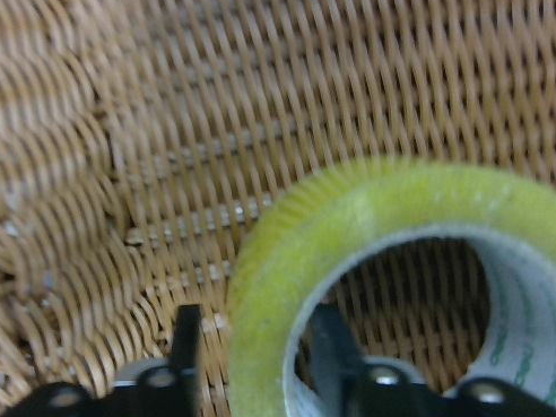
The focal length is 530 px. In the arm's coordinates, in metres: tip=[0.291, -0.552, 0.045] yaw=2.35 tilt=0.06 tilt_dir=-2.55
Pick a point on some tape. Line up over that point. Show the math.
Tape: pixel (391, 205)
Where the gripper would land: (258, 336)
Gap right in the image ≈ 0.032 m
Gap up in the image ≈ 0.043 m
Image right, in the arm's axes = (cos(yaw), sin(yaw)) = (cos(2.35), sin(2.35)) = (-0.703, 0.711)
Image up, in the arm's axes = (-sin(yaw), cos(yaw)) = (-0.711, -0.703)
Move = gap right × image right + gap up × image up = 0.032 × (-0.703, 0.711) + 0.043 × (-0.711, -0.703) = (-0.053, -0.007) m
New position = tip + move = (0.291, -0.552) + (-0.053, -0.007) = (0.238, -0.559) m
Distance to move = √((-0.053)² + (-0.007)²) = 0.053 m
Lined up to begin with (within 0.02 m)? 0.053 ≥ 0.02, so no
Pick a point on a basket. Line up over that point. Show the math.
Basket: pixel (76, 107)
Where the gripper would land: (258, 336)
Gap right in the image ≈ -0.061 m
Gap up in the image ≈ 0.071 m
Image right, in the arm's axes = (cos(yaw), sin(yaw)) = (cos(2.35), sin(2.35)) = (-0.703, 0.711)
Image up, in the arm's axes = (-sin(yaw), cos(yaw)) = (-0.711, -0.703)
Move = gap right × image right + gap up × image up = -0.061 × (-0.703, 0.711) + 0.071 × (-0.711, -0.703) = (-0.008, -0.093) m
New position = tip + move = (0.291, -0.552) + (-0.008, -0.093) = (0.283, -0.645) m
Distance to move = √((-0.008)² + (-0.093)²) = 0.093 m
Lined up to begin with (within 0.02 m)? 0.093 ≥ 0.02, so no
